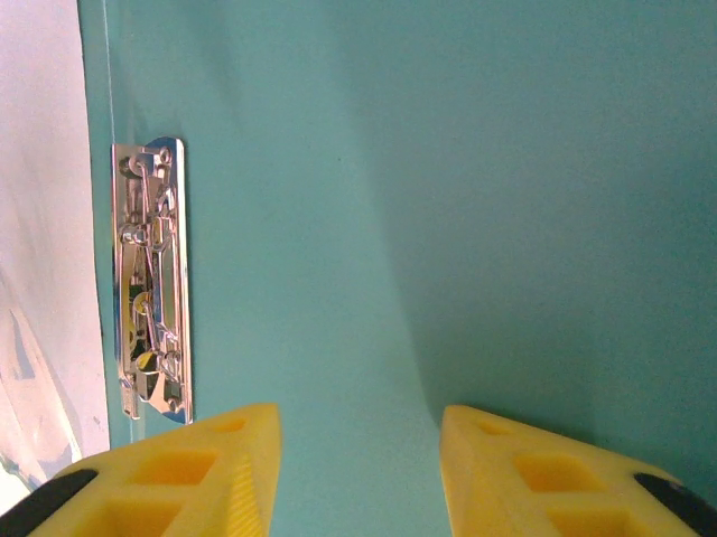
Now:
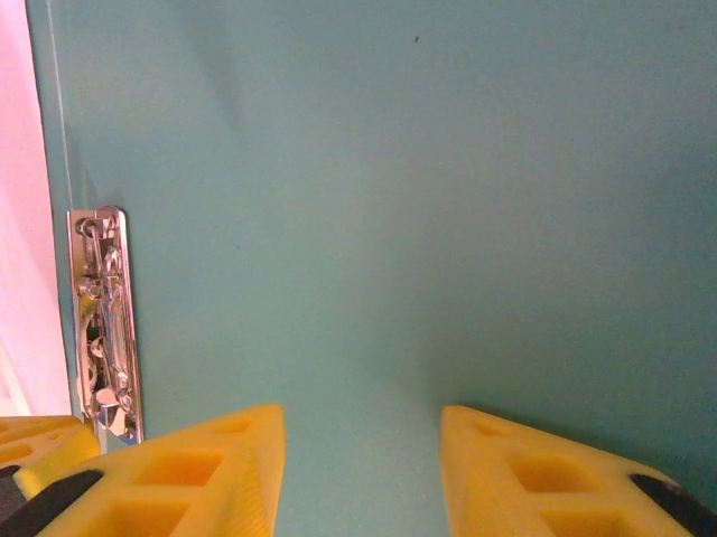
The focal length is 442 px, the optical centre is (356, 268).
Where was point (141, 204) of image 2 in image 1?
[205, 131]
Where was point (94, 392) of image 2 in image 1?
[133, 357]
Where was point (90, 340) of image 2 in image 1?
[132, 297]
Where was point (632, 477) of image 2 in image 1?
on the gripper
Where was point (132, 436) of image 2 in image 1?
[178, 410]
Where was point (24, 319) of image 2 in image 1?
[47, 279]
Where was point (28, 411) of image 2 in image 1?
[47, 381]
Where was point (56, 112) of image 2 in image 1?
[100, 35]
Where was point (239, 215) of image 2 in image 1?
[346, 129]
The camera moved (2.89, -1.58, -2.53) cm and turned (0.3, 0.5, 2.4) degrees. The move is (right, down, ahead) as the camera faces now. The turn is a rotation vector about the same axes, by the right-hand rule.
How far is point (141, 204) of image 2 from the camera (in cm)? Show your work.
Same point in image 1: (205, 131)
Lens distortion: small
With the camera's turn undone = (205, 131) rotated by (-0.3, -0.5, -2.4) degrees = (195, 140)
Disparity in y = 140 − 204 = -64 px
Pixels from centre = 140 − 268 = -128 px
Depth = (focal length × move down − pixels from centre × move ahead) / disparity = (442 × (-1.58) − (-128) × (-2.53)) / (-64) = (-698.36 − 323.84) / (-64) = -1022.2 / (-64) = 16.0 cm
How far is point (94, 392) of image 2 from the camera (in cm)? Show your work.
Same point in image 1: (133, 357)
Lens distortion: small
With the camera's turn undone = (133, 357) rotated by (-0.3, -0.5, -2.4) degrees = (132, 369)
Disparity in x = 132 − 94 = 38 px
Pixels from centre = 132 − 356 = -224 px
Depth = (focal length × move right − pixels from centre × move ahead) / disparity = (442 × 2.89 − (-224) × (-2.53)) / 38 = (1277.38 − 566.72) / 38 = 710.66 / 38 = 18.7 cm
